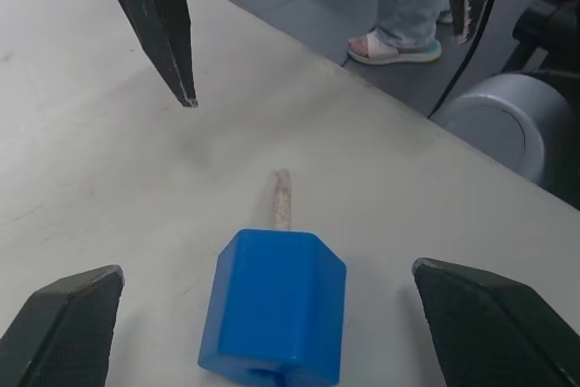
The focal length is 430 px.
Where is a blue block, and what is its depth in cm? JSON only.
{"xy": [275, 309], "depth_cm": 8.7}
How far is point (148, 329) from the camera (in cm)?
11.7
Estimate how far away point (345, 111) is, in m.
0.15
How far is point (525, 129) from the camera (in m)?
0.26
